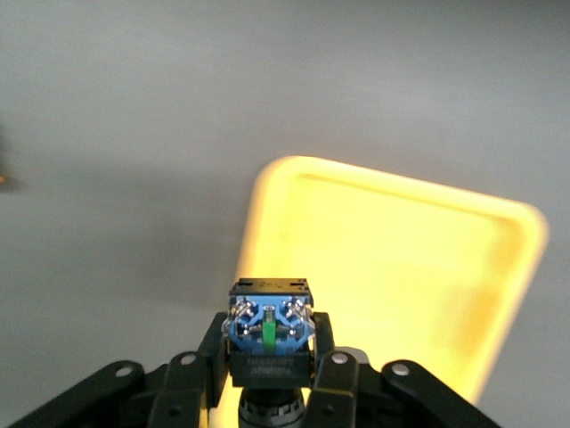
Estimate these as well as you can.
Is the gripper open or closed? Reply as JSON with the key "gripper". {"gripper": "closed on an object"}
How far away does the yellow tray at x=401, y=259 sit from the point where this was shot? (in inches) Roughly 13.7 inches
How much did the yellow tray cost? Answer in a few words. Can't tell from the photo
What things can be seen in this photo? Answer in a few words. A yellow tray, a blue and black component, a black gripper, a grey surface
